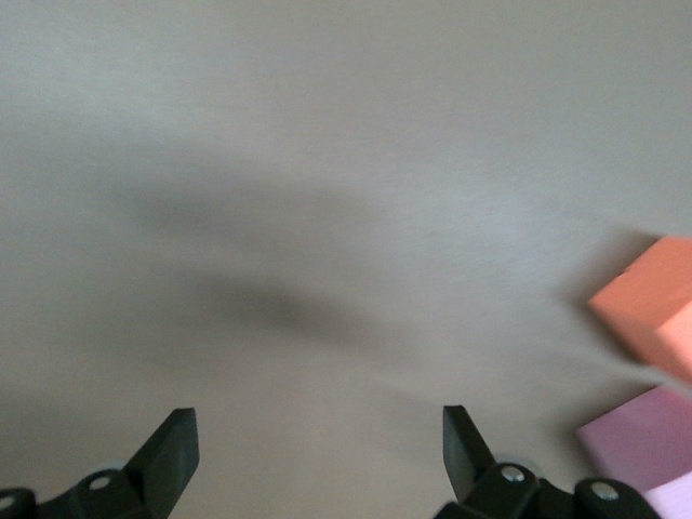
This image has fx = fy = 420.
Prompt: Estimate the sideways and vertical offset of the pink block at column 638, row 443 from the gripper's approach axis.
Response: Right by 17.8 cm; down by 5.4 cm

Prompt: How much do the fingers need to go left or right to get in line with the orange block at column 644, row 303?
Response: Right by 17.3 cm

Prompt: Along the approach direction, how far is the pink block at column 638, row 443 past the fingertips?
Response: 6.7 cm

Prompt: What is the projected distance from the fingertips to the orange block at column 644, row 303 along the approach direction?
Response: 6.4 cm

